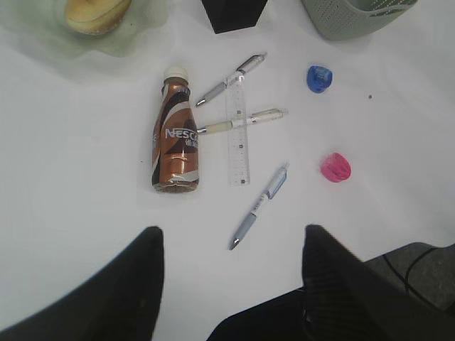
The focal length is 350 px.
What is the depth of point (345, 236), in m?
0.498
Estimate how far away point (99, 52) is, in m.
0.482
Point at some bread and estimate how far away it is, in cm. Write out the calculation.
Location: (89, 17)
Opposite edges: (65, 17), (122, 17)
Size in the image = 122 - 65 = 57 px
True size: about 7.4 cm
Distance from the camera = focal length * true size / size in the image = 350 * 7.4 / 57 = 45.4 cm
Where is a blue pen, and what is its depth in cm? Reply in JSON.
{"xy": [280, 177], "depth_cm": 49.0}
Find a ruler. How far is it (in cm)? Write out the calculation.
Location: (236, 106)
Opposite edges: (235, 77), (240, 185)
Size in the image = sqrt((240 - 235)^2 + (185 - 77)^2) = 108 px
True size: about 16.2 cm
Distance from the camera = focal length * true size / size in the image = 350 * 16.2 / 108 = 52.5 cm
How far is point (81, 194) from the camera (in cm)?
42.6
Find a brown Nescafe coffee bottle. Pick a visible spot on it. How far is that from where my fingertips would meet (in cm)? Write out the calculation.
Where the fingertips would meet: pixel (234, 251), depth: about 12.0 cm
Brown Nescafe coffee bottle: pixel (175, 158), depth: about 40.9 cm
Ahead = object depth - fingertip depth = 40.9 - 12.0 = 28.9 cm
Right of the fingertips: about -6.4 cm
Down from the fingertips: about -3.3 cm
Total distance = sqrt(ahead^2 + right^2 + down^2) = sqrt(28.9^2 + (-6.4)^2 + (-3.3)^2) = 29.8 cm
